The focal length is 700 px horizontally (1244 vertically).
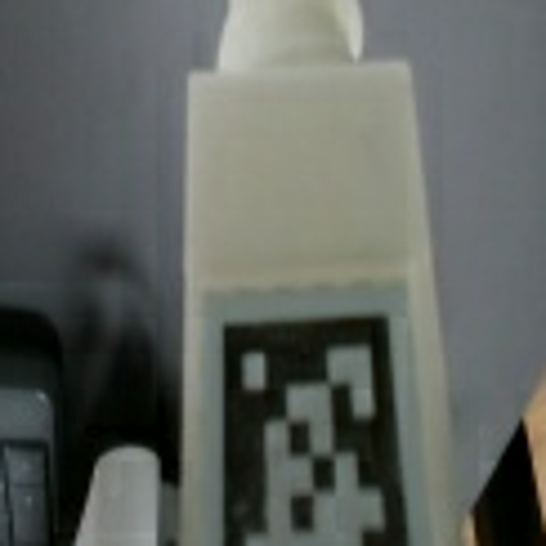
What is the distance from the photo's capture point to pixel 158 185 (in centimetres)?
27.6

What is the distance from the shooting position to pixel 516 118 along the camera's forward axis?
271 millimetres

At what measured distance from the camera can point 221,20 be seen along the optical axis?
0.789ft

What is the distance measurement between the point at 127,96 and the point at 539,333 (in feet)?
0.669

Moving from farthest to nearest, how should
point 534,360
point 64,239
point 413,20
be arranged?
point 534,360
point 64,239
point 413,20

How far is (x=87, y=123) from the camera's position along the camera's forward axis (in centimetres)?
25.9

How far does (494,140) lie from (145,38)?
136mm

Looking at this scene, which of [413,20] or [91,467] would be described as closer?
[413,20]

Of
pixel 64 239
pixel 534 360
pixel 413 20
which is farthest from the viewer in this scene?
pixel 534 360

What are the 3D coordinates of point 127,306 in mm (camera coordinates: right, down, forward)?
(-64, 8, 309)

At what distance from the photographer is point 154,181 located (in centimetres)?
27.5

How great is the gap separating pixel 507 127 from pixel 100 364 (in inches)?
7.37

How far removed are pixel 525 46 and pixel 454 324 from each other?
0.096 meters

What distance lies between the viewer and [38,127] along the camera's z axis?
25.8 centimetres

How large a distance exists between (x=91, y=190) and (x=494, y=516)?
0.759 m

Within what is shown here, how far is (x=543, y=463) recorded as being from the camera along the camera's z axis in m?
1.890

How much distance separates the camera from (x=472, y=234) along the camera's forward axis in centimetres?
30.2

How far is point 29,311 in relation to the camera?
0.306 m

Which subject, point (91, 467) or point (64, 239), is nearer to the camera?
point (64, 239)

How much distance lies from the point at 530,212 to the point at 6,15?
20.9cm

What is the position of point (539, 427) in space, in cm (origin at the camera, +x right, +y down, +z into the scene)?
(67.8, 22.1, 181.3)

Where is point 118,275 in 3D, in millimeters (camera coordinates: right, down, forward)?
(-65, 1, 299)
